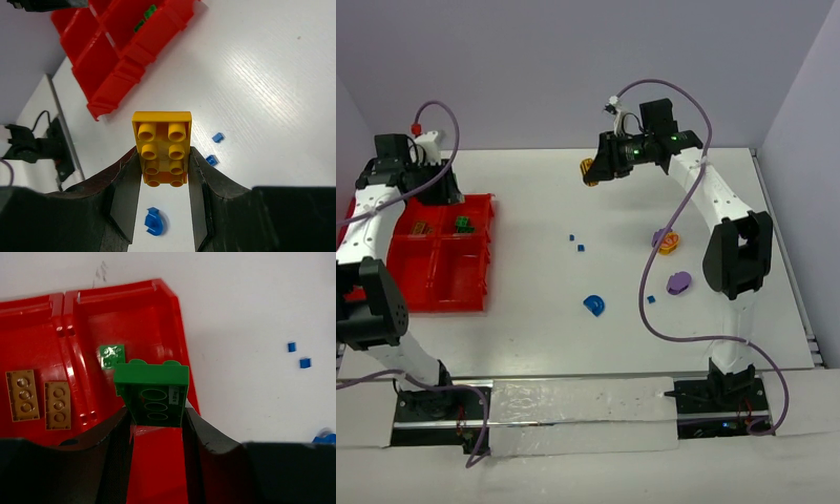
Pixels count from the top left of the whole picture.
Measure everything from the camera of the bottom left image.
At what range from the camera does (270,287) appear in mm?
336

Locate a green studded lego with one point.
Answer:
(152, 389)

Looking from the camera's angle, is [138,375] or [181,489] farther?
[181,489]

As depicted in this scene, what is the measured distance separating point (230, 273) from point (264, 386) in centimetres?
19.6

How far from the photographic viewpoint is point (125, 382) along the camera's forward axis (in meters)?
0.085

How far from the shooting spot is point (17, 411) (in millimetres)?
257

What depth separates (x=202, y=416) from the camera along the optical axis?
33.6cm

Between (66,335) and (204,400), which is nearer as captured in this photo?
(66,335)

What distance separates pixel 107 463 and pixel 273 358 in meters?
0.353

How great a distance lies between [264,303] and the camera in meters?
0.336

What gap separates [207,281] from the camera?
311 mm

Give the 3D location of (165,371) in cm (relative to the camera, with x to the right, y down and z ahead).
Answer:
(-0.1, -0.3, 8.5)

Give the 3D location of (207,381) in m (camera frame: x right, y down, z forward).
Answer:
(0.064, 0.003, 0.330)

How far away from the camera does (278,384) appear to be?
36.2cm

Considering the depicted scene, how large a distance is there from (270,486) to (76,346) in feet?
0.698

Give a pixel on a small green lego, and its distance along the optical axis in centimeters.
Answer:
[111,355], 26.8 centimeters

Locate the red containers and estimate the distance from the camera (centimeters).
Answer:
[176,320], 22.8 centimeters

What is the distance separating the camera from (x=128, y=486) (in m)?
0.313

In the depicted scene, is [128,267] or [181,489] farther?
[181,489]

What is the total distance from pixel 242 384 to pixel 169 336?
0.535 ft
